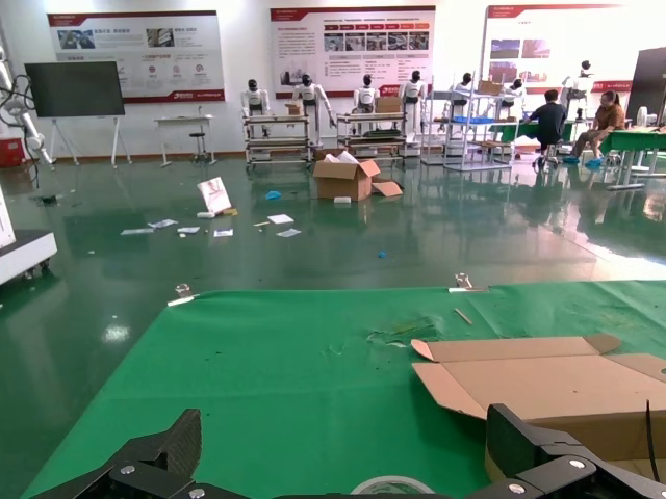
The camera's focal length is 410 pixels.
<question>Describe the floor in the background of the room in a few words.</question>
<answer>Shiny green floor</answer>
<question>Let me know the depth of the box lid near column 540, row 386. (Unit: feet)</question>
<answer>About 1.6 ft.</answer>
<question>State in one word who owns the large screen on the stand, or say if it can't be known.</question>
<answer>Unknown</answer>
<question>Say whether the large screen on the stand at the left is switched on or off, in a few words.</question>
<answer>It looks switched off</answer>
